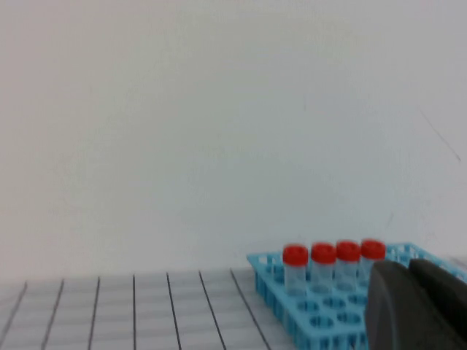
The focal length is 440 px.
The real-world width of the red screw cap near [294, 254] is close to 2.9cm.
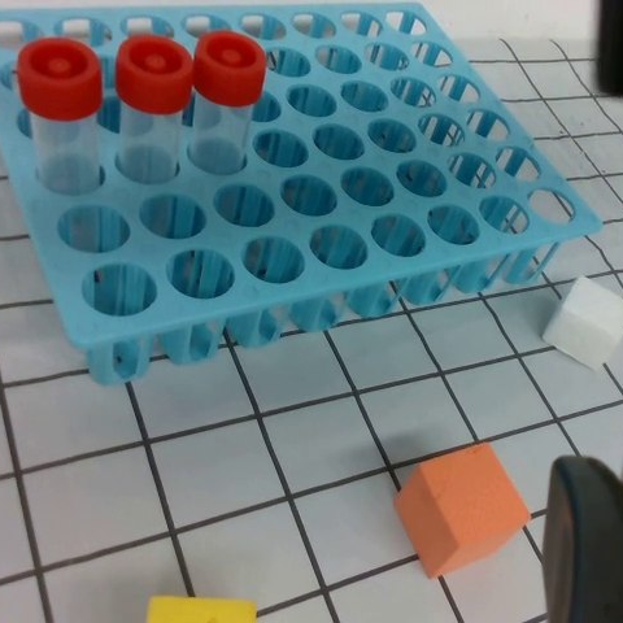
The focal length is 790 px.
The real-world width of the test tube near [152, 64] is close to 2.5cm.
